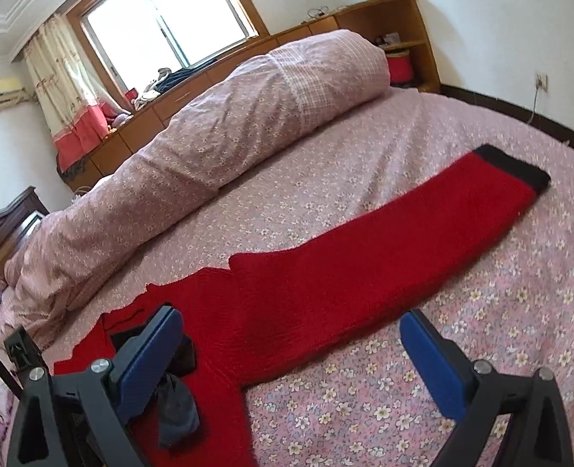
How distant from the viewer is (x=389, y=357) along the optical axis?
6.75 inches

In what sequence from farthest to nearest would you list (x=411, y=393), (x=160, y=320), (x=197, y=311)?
(x=197, y=311) → (x=411, y=393) → (x=160, y=320)

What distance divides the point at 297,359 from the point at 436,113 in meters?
0.43

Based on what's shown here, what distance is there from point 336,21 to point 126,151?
1952mm

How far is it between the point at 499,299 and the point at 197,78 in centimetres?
220.1

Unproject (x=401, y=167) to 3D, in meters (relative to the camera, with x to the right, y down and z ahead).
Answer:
(0.149, -0.085, 0.312)

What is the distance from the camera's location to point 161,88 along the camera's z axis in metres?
1.80

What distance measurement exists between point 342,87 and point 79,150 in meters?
2.43

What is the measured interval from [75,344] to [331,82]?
0.79m

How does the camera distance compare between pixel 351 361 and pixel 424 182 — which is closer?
pixel 351 361

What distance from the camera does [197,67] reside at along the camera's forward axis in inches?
73.63

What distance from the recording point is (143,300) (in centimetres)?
37.1

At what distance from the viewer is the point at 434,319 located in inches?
6.78

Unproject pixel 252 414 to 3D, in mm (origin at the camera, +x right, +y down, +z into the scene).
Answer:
(-29, 153, 184)

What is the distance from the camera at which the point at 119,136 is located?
1.80m

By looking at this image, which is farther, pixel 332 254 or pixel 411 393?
pixel 332 254

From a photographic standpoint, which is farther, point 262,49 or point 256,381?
point 262,49

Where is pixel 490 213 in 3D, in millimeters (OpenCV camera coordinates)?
(191, -19, 193)

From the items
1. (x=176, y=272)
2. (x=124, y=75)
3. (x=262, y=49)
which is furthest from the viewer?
(x=124, y=75)

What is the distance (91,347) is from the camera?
34.8 cm

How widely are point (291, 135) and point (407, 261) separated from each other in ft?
1.22

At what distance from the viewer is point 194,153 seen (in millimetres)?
458

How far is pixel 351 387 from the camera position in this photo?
16.9cm
